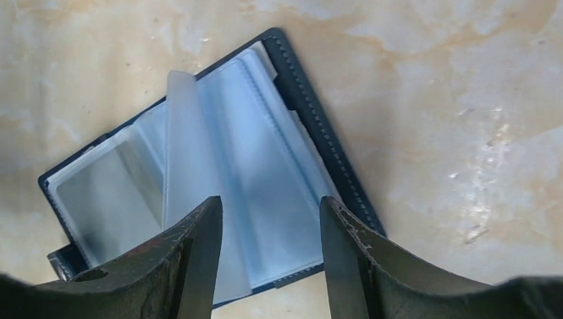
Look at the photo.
In this image, the depth of the spot at pixel x=411, y=85 is roughly 14.4 cm.
Looking through the camera, the spot at pixel x=456, y=146 is about 14.4 cm away.
The image puts the spot at pixel x=174, y=221 at a depth of 17.2 cm.
The spot at pixel x=530, y=85 appears at a camera distance of 13.3 cm.
The spot at pixel x=227, y=51 appears at a camera distance of 16.1 cm.
The segment joining the spot at pixel x=227, y=51 and the spot at pixel x=411, y=85 has a length of 7.9 cm.
